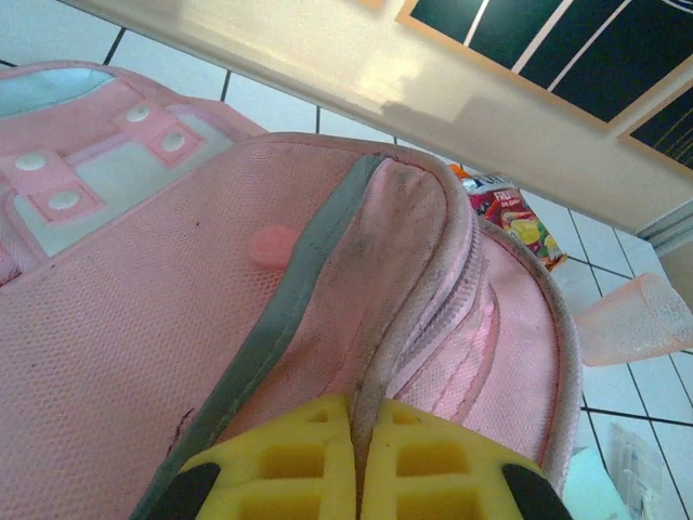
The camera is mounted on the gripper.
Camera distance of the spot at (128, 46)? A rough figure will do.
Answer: about 0.39 metres
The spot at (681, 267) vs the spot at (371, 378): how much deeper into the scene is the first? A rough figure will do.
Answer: about 0.61 metres
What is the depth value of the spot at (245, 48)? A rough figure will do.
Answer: about 0.45 metres
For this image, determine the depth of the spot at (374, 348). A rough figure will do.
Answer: about 0.08 metres
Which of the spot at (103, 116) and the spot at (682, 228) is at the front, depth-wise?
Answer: the spot at (103, 116)
